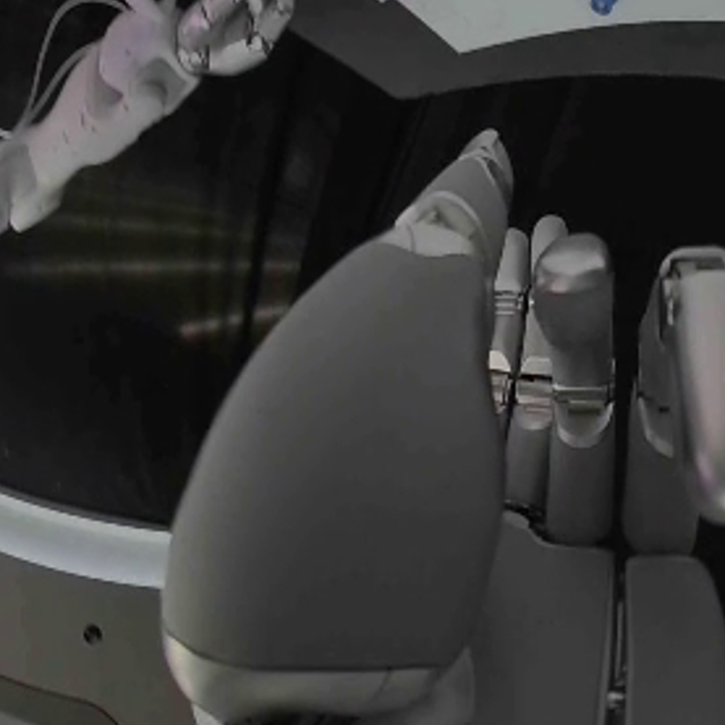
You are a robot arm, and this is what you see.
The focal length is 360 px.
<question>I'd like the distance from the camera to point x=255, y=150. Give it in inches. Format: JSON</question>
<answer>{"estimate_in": 37.1}</answer>
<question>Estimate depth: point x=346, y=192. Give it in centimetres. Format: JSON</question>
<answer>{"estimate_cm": 108.6}</answer>
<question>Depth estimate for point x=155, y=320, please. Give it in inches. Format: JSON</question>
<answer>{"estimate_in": 41.1}</answer>
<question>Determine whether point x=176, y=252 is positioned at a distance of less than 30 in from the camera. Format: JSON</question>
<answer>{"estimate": false}</answer>
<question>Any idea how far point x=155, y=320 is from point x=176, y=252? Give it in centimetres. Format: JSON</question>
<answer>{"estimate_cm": 19.2}</answer>
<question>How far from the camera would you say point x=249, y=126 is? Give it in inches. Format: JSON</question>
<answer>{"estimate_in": 35.8}</answer>
